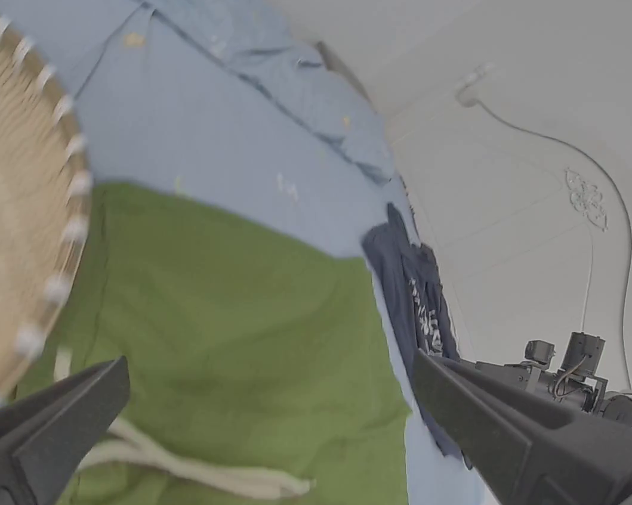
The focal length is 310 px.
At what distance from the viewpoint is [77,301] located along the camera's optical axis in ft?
0.44

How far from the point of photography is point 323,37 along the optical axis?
1.38 metres

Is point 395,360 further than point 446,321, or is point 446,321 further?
point 446,321

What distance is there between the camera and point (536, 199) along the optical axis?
2.945 feet

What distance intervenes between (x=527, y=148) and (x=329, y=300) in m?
1.01

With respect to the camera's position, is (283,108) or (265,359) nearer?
(265,359)

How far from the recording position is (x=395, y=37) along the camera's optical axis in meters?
1.45

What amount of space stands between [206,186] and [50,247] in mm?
205

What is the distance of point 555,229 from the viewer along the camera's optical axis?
2.756ft

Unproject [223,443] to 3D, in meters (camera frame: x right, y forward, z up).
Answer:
(-0.060, 0.196, -0.136)

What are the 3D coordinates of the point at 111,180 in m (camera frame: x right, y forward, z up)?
(-0.172, 0.222, 0.058)

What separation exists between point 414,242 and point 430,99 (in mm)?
751

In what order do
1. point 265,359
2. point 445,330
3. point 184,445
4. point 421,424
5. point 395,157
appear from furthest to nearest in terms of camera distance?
point 395,157 → point 445,330 → point 421,424 → point 265,359 → point 184,445

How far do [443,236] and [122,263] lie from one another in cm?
107.4

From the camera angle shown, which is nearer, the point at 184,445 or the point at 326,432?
the point at 184,445

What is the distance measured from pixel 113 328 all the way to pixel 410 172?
4.125 ft

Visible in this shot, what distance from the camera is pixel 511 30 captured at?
110.6 centimetres

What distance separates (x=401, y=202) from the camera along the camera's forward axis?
1.05 metres

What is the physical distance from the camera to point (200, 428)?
0.19m

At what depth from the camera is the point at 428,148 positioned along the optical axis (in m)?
1.21

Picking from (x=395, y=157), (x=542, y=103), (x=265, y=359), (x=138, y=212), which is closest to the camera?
(x=138, y=212)

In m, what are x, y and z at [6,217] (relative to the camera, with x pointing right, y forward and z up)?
(-0.182, 0.128, 0.014)

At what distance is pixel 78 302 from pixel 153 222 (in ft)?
0.35
